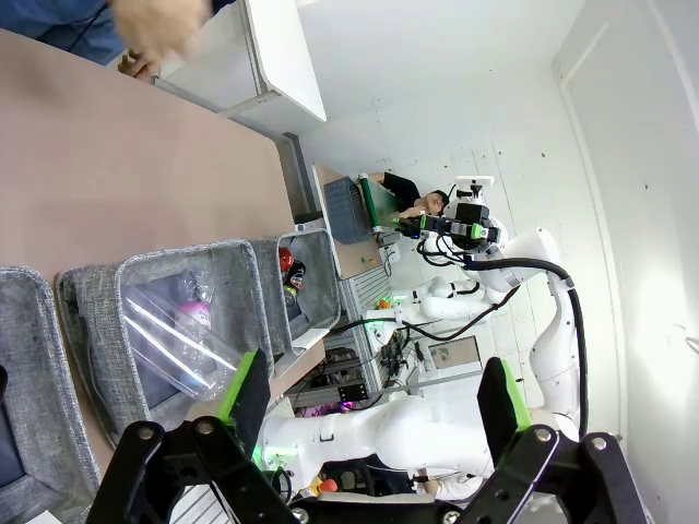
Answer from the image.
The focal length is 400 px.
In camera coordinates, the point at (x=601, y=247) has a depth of 2.80 m.
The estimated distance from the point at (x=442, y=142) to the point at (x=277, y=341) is 2.96 m.
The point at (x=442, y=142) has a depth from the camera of 3.22 m.
